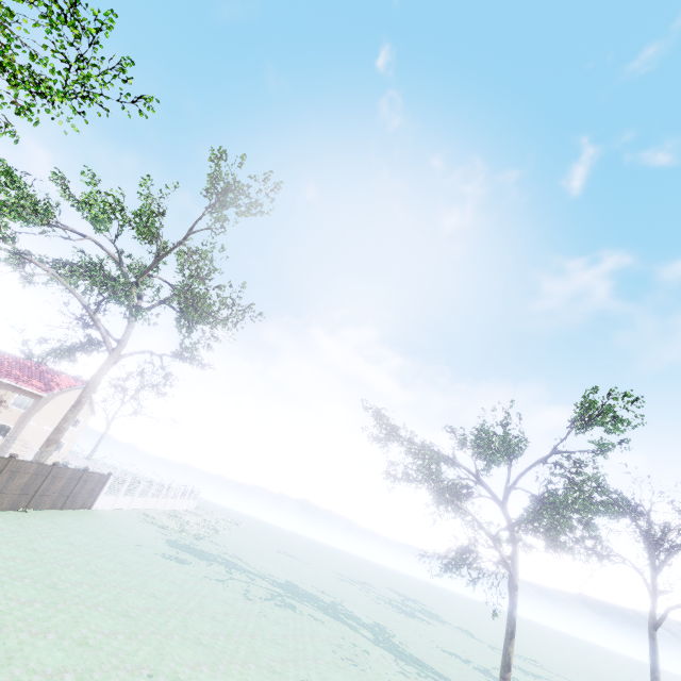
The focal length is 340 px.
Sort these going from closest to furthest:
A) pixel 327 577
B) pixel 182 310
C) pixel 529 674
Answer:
pixel 529 674, pixel 327 577, pixel 182 310

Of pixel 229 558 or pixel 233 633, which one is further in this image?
pixel 229 558

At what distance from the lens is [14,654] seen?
7.42 meters

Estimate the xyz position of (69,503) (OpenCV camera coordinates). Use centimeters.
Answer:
(-1727, 1042, 2172)

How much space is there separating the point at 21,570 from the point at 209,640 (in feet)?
21.8

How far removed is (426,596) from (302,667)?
156ft

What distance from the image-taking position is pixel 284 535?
205ft

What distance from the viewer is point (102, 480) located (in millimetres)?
24438

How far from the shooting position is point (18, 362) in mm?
40812

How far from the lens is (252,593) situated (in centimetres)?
1845

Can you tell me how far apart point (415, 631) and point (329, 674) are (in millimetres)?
16906

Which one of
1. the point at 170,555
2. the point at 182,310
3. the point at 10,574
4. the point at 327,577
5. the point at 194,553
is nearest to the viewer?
the point at 10,574

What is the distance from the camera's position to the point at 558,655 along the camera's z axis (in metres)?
38.4

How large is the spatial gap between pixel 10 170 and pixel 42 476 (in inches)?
1503

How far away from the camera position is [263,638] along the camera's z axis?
13031 mm

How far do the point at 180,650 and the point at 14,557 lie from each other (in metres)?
7.40

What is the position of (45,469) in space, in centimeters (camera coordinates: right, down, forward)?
(-1615, 707, 1862)

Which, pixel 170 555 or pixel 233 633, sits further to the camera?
pixel 170 555

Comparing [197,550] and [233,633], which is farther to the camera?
[197,550]

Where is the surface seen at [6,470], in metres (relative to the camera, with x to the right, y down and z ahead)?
(-15.80, 6.17, 16.12)

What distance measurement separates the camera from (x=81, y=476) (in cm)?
2188

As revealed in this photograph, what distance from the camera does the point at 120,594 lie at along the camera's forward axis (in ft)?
40.5

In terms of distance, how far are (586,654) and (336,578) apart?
45.0m
